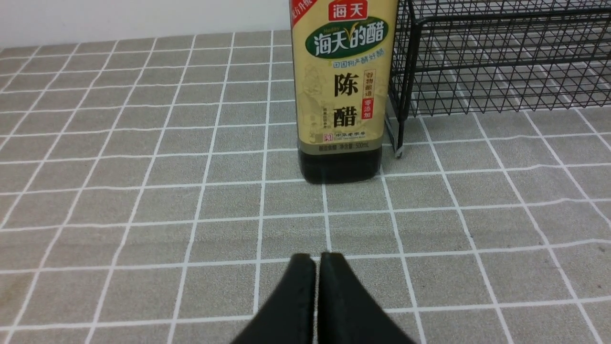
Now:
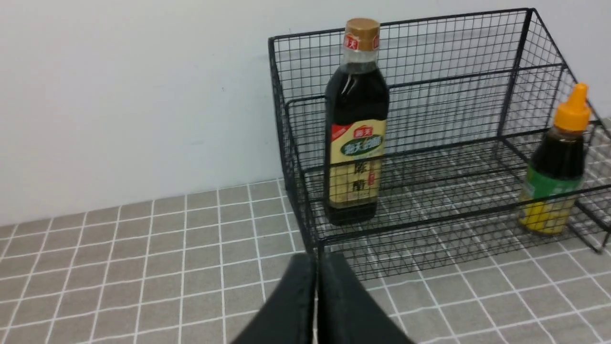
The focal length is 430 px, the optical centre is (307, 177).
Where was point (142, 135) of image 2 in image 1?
out of view
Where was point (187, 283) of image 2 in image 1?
[225, 114]
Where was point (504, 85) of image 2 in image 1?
out of view
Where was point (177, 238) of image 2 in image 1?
[218, 73]
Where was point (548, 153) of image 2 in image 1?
out of view
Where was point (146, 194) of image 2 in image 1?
[186, 28]
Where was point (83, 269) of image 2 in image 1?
[106, 90]
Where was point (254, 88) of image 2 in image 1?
out of view
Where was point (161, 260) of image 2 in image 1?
[197, 90]
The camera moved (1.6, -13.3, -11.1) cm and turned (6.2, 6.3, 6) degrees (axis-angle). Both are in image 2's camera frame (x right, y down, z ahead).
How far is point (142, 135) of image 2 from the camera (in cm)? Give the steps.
In image 1: out of view, so can't triangulate
Depth ≈ 58.7 cm
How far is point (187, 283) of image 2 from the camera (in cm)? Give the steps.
In image 1: (225, 114)
Lens distortion: small
Corrected for the turn = (225, 114) rotated by (-6.2, -6.3, -6) degrees = (172, 171)
Parallax in y = 171 - 283 = -112 px
Pixels from centre = 171 - 177 = -6 px
Depth = (focal length · move down - pixels from centre · move ahead) / parallax = (430 · (-13.3) - (-6) · (-11.1)) / (-112) = (-5719 - 66.6) / (-112) = -5785.6 / (-112) = 51.7 cm
